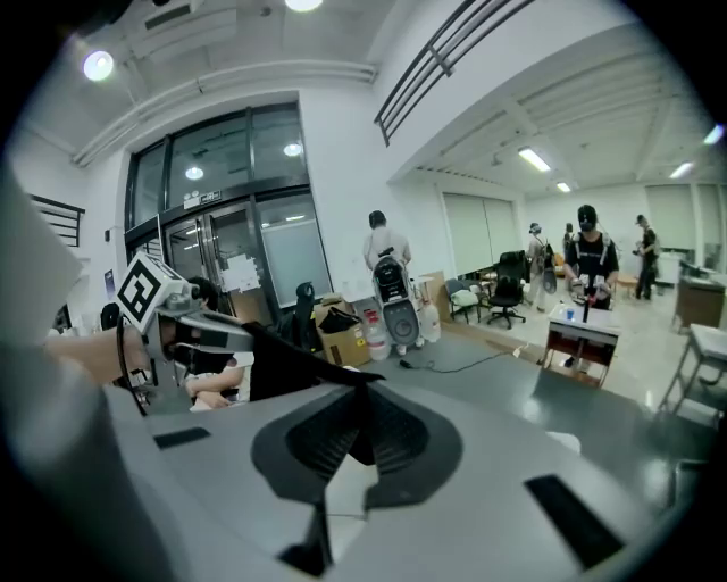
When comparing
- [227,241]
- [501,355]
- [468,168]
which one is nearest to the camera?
[501,355]

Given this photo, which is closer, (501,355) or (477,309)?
(501,355)

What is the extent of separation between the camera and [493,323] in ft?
8.301

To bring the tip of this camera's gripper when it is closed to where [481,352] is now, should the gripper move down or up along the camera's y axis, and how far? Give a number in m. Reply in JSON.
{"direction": "down", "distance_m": 0.571}

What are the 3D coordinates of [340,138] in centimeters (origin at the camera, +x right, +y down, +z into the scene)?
(-43.2, -249.9, 219.3)

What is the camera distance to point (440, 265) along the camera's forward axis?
3.063 m

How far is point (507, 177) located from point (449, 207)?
1945mm

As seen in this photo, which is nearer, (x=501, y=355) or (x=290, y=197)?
(x=501, y=355)

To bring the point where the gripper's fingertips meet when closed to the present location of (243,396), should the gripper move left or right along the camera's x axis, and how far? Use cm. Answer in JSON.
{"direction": "left", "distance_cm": 63.9}

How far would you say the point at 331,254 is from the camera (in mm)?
2424

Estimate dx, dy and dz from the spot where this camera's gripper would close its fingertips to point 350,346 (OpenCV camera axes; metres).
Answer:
(-0.178, 0.541, 1.757)

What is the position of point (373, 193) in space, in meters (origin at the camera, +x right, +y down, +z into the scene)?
(0.098, -1.580, 2.508)

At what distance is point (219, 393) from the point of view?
2.081 feet

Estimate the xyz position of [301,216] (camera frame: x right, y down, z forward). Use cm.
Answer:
(-103.1, -120.7, 247.9)

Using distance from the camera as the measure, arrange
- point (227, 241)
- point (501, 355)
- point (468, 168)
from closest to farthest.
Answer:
point (501, 355) < point (227, 241) < point (468, 168)

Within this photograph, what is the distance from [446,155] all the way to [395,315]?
2723 mm

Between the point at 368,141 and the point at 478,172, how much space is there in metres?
2.432

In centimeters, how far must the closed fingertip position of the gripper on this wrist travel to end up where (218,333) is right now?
15.8

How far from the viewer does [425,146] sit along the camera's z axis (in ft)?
5.299

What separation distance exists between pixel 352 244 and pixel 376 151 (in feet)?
5.626

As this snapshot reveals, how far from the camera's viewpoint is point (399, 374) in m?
1.564

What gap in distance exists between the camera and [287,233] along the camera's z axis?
2.440 m

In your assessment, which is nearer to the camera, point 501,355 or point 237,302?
point 501,355

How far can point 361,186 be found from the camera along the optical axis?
95.82 inches

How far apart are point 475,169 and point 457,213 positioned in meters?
1.009

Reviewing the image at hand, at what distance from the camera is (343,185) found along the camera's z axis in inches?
92.30

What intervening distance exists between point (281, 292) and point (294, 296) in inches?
8.59
